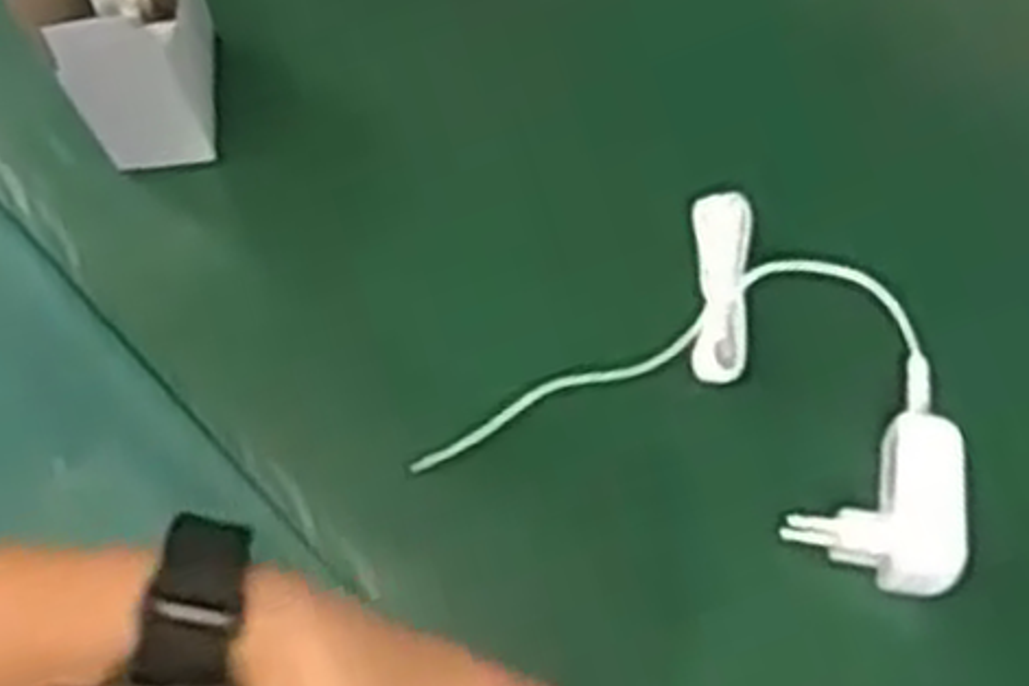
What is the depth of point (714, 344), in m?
0.62
